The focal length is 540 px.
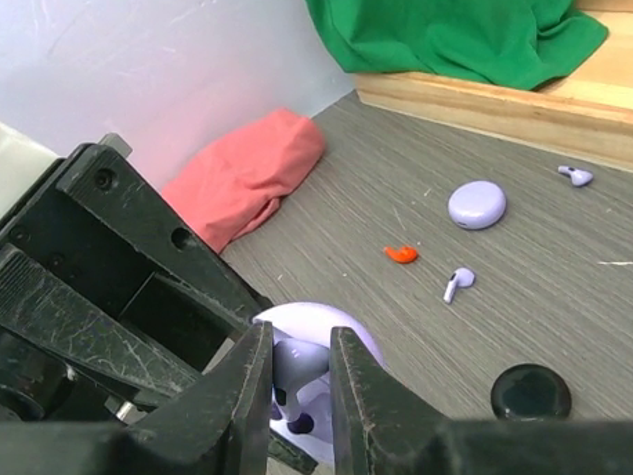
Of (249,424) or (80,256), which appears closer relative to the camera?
(249,424)

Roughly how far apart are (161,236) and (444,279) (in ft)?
1.031

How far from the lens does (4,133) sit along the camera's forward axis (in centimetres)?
18.5

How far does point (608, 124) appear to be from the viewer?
44.4cm

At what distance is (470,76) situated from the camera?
1.945 ft

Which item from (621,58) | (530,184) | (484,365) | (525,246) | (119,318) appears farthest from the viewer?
(621,58)

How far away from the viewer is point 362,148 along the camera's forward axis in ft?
2.058

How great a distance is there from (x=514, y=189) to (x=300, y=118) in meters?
0.270

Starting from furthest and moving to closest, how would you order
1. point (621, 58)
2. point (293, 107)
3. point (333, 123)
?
point (293, 107) → point (333, 123) → point (621, 58)

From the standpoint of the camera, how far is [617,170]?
0.465 metres

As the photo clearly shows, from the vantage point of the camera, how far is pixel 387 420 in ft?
0.264

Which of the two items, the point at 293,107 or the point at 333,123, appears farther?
the point at 293,107

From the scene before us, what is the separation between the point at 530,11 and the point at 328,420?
0.594 meters

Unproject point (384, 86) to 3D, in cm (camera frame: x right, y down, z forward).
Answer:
(7.8, -17.2, 63.4)

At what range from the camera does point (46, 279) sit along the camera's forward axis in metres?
0.170

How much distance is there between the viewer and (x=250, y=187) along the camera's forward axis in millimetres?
599

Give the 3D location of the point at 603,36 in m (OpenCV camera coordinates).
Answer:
(0.302, -0.211, 0.586)

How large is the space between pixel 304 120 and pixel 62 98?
0.286 meters

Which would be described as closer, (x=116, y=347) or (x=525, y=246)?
(x=116, y=347)

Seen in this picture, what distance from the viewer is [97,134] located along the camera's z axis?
67.2 centimetres

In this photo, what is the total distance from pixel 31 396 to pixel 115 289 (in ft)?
0.776

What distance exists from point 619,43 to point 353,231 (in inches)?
13.41

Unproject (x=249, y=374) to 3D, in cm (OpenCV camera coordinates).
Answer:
(-1.3, 2.7, 10.3)
